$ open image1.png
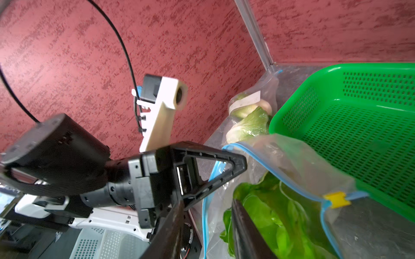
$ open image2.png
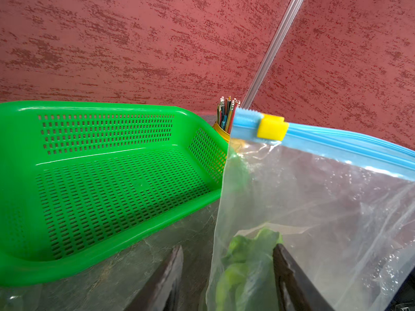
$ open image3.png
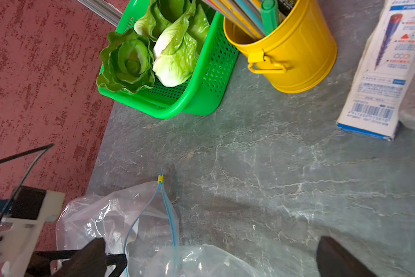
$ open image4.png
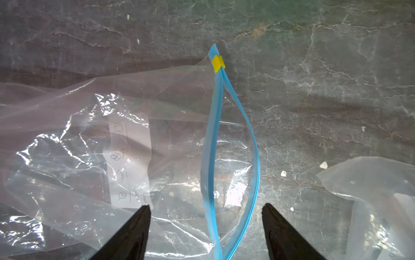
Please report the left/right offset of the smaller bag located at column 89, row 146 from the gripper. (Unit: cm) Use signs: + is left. +14.7
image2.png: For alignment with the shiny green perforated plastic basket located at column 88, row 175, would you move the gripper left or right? left
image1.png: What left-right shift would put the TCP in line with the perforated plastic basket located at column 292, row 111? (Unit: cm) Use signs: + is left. -25.0
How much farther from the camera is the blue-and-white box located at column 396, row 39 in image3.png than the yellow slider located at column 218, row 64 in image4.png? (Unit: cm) 6.5
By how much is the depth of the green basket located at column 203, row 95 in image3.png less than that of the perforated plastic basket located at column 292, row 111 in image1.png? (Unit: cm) 9.1
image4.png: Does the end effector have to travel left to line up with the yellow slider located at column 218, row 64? no
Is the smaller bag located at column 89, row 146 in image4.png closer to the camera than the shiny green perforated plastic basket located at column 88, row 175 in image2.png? yes
